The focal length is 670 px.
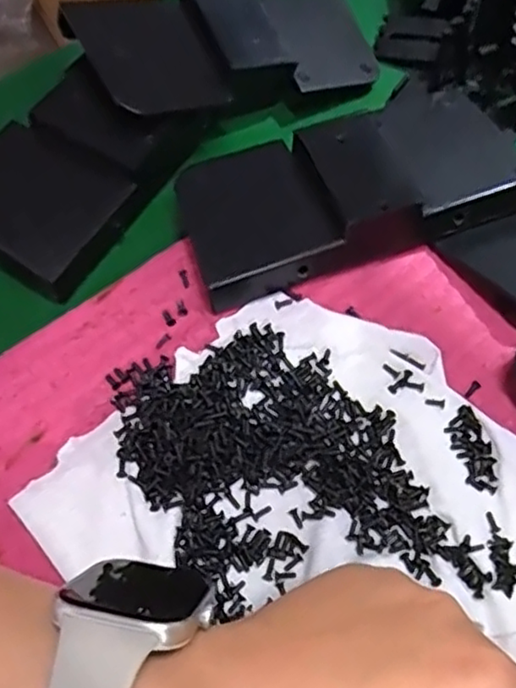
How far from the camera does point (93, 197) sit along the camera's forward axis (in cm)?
32.7

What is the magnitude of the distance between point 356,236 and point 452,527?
13.0 centimetres

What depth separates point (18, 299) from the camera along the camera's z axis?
323mm

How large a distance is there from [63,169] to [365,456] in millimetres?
200

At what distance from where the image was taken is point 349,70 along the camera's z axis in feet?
1.22

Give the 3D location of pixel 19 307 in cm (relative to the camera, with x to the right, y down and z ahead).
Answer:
(-11.4, -1.7, 32.1)

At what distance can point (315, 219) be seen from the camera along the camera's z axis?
0.33 m

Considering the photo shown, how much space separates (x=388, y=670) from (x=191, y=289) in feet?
0.62

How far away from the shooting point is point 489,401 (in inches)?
11.14

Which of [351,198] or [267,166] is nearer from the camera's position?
[351,198]

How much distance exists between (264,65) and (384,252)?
116mm

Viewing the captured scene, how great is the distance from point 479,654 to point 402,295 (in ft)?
0.57

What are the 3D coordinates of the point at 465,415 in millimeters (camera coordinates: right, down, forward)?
(87, 30, 276)

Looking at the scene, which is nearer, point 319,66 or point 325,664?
point 325,664

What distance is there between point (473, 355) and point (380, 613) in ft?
0.47

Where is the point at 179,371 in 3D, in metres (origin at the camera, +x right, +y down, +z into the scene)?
(-0.033, 0.012, 0.283)

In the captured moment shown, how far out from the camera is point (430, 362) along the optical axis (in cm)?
28.8

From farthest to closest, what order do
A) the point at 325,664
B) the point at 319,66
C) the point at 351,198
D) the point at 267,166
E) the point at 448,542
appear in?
the point at 319,66 > the point at 267,166 > the point at 351,198 > the point at 448,542 > the point at 325,664

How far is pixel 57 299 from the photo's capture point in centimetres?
31.3

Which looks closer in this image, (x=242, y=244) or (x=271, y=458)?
(x=271, y=458)

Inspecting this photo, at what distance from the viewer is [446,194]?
30.9 centimetres

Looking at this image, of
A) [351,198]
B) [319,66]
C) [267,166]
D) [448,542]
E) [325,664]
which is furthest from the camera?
[319,66]

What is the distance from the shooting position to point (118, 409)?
277 mm
